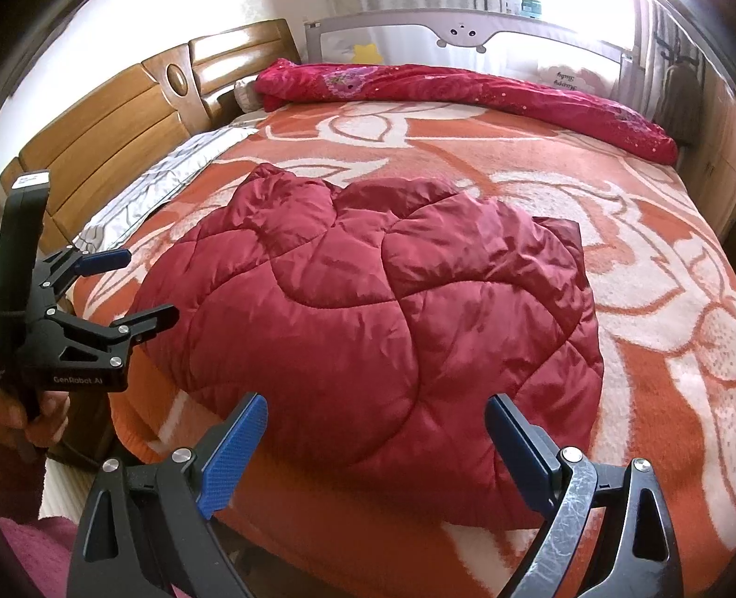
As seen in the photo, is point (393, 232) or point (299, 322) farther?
point (393, 232)

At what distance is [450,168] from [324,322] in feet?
1.514

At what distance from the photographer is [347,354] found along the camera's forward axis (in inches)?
7.31

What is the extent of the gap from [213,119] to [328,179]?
105.1 centimetres

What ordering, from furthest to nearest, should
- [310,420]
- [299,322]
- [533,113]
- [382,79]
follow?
[382,79]
[533,113]
[299,322]
[310,420]

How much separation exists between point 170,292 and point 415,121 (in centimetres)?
77.0

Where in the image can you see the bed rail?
(461, 37)

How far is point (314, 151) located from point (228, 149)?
0.398 meters

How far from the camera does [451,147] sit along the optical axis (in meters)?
0.578

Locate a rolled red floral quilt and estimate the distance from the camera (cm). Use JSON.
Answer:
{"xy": [461, 97], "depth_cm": 79.8}

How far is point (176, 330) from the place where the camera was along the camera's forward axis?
232 millimetres

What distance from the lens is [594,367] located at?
17.1 centimetres

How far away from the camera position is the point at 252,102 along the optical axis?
1087 millimetres

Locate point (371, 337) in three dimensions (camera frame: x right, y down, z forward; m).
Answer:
(0.002, 0.025, 0.191)

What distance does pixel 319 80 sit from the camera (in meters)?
0.940

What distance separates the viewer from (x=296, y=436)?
178 mm

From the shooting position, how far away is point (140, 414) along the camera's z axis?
0.953 ft

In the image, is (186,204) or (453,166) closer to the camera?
(453,166)

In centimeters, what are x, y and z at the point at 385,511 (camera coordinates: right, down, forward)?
(1.4, 17.2, 18.6)
